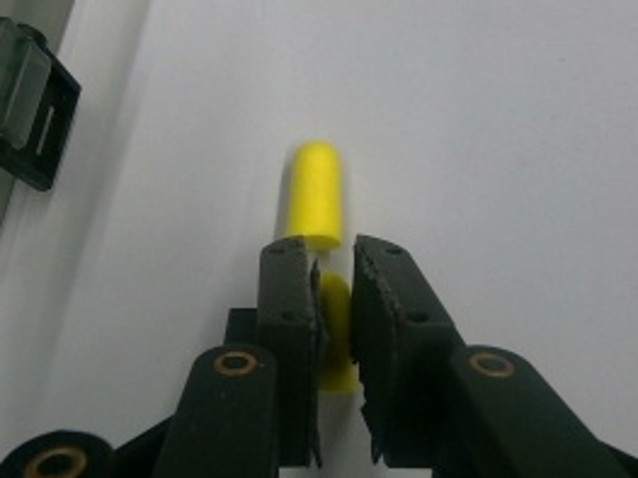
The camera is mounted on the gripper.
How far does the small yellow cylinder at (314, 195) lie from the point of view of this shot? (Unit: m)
Around 0.117 meters.
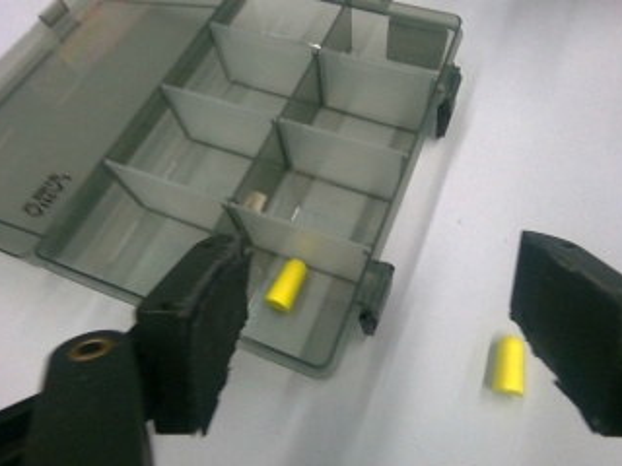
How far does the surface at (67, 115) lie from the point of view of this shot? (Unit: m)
Around 0.267 meters.
